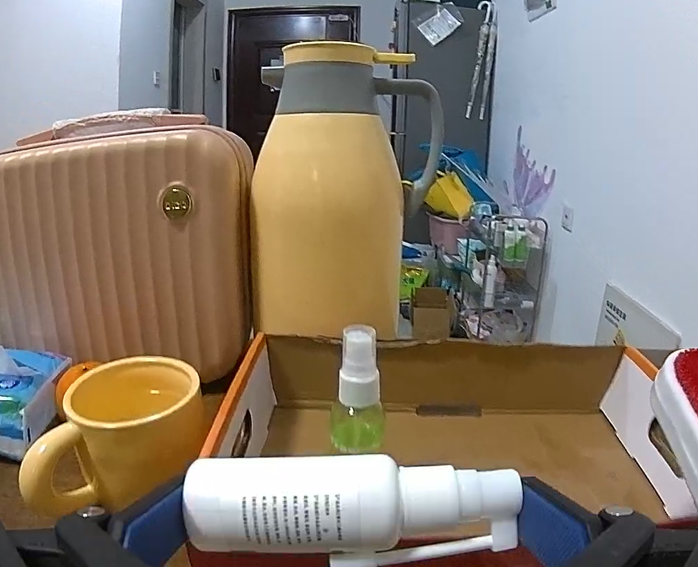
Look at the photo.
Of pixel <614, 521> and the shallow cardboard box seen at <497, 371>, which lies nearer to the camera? Pixel <614, 521>
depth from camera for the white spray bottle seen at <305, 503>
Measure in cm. 12.1 centimeters
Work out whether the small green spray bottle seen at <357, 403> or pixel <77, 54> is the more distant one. Pixel <77, 54>
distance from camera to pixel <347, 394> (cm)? 27.2 centimeters
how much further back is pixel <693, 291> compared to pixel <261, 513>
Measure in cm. 90.2 centimeters
